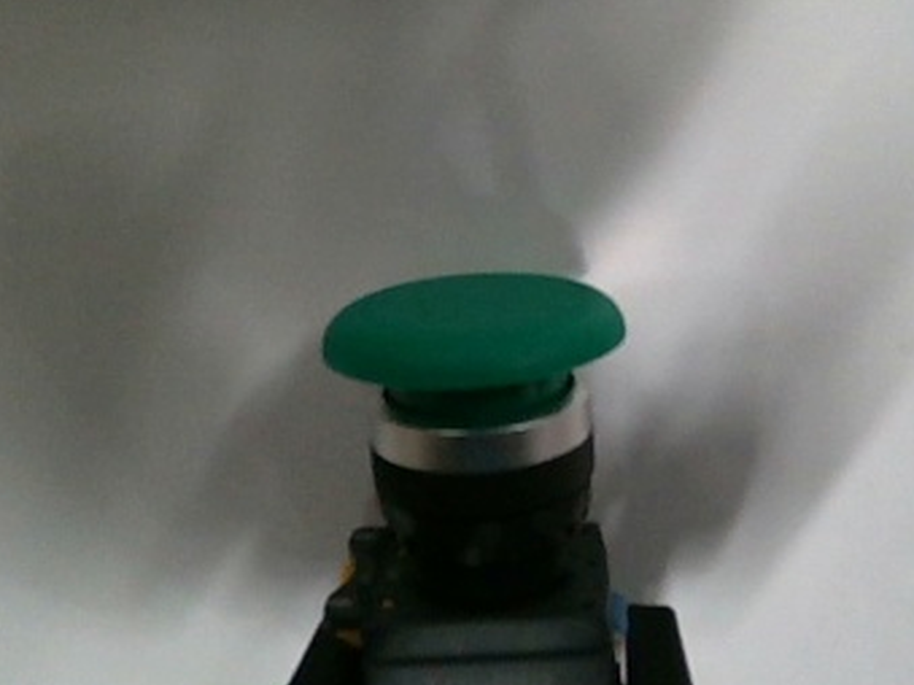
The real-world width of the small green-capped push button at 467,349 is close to 3.6 cm.
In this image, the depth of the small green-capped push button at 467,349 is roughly 12.6 cm.
